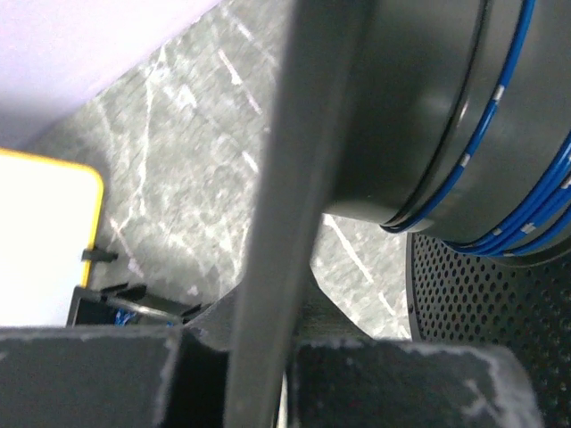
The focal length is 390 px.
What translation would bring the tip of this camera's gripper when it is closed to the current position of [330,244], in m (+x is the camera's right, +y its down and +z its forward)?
(0.051, 0.016, 0.281)

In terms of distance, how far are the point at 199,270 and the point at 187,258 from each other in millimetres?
20

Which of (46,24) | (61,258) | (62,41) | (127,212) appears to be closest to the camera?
(46,24)

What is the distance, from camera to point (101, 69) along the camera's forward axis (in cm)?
46.6

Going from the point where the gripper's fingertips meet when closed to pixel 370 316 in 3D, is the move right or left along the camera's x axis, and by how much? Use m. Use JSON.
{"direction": "right", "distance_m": 0.094}

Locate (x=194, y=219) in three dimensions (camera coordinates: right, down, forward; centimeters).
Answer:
(-10.6, 0.7, 45.9)

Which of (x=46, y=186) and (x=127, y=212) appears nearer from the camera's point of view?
(x=46, y=186)

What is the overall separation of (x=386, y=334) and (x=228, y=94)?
0.328 meters

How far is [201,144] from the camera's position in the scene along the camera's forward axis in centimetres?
46.0

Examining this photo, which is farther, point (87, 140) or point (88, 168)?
point (87, 140)

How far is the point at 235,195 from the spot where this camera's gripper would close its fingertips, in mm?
309

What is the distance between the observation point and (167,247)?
0.464 metres

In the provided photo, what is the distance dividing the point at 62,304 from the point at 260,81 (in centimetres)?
34.0

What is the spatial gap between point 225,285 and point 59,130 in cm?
28.8

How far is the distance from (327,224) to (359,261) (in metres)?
0.055

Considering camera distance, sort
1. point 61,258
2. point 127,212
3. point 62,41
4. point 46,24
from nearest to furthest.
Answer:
point 46,24
point 62,41
point 61,258
point 127,212

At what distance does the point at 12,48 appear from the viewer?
0.382 meters

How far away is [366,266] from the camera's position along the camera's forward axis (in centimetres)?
42.3

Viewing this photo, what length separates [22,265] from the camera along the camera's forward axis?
41.1cm

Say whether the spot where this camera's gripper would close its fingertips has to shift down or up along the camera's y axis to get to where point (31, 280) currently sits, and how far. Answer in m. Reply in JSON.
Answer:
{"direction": "down", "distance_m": 0.052}

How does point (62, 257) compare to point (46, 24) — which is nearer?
point (46, 24)

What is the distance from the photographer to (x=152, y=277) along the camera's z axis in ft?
1.530

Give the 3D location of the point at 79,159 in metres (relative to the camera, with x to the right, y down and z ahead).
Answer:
(-0.255, -0.068, 0.487)

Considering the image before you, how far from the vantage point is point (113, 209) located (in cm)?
47.7

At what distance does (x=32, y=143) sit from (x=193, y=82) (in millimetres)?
226

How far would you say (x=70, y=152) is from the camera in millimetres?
490

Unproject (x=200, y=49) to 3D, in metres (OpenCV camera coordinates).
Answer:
(-0.101, -0.196, 0.463)
